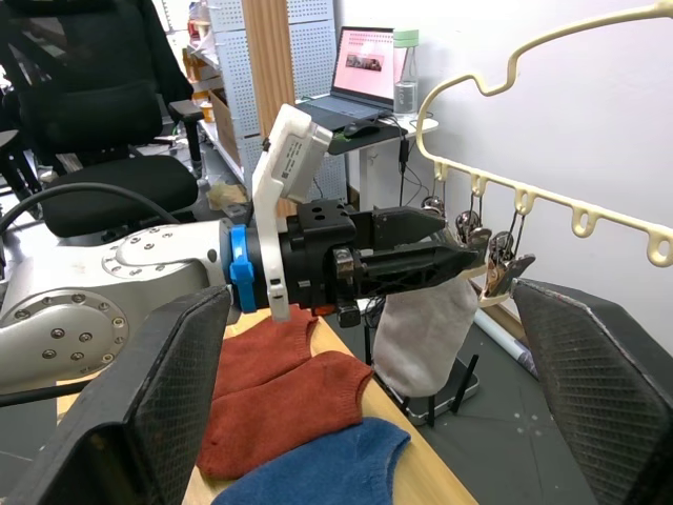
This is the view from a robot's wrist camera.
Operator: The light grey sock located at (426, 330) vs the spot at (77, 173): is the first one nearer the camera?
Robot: Yes.
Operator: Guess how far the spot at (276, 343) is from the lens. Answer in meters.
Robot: It's about 0.479 m away.
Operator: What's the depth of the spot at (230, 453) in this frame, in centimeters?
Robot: It's 36.7 cm away.
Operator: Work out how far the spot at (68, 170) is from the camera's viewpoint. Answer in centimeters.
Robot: It's 141.2 cm away.
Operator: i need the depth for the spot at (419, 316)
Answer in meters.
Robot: 0.341 m from the camera.
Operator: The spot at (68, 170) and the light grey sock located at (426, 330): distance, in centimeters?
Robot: Roughly 150.8 cm in a straight line.
